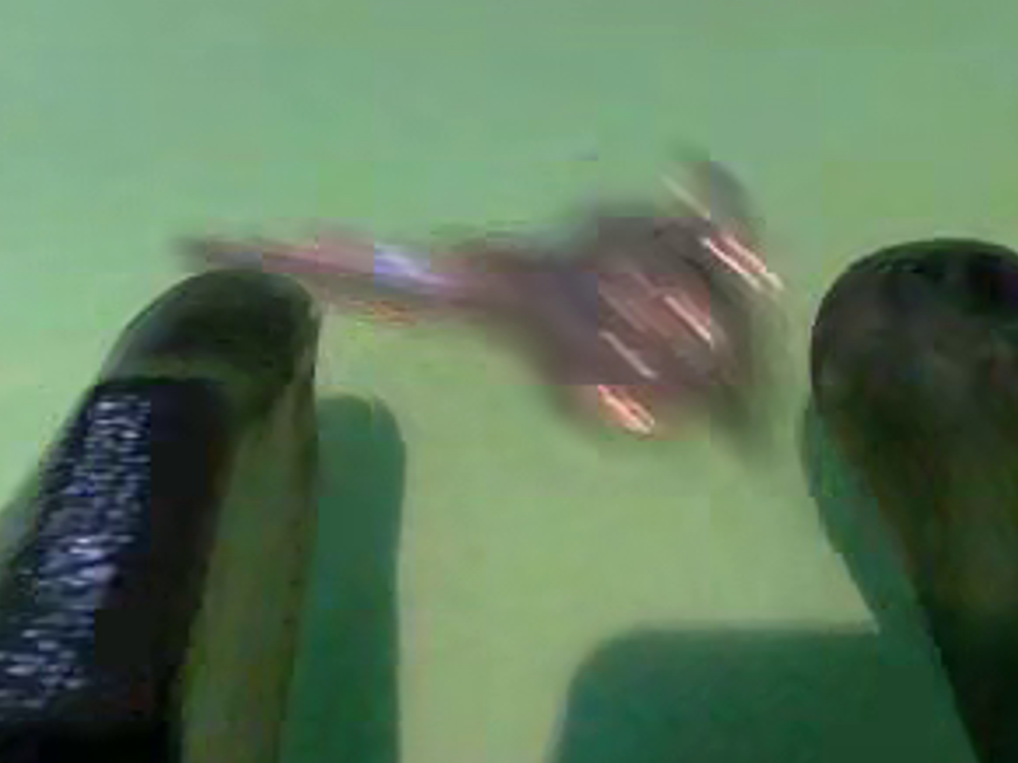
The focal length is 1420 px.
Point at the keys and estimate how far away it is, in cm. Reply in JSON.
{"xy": [540, 288], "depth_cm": 13.5}
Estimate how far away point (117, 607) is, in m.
0.064
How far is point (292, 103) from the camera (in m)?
0.154
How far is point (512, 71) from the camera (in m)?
0.158
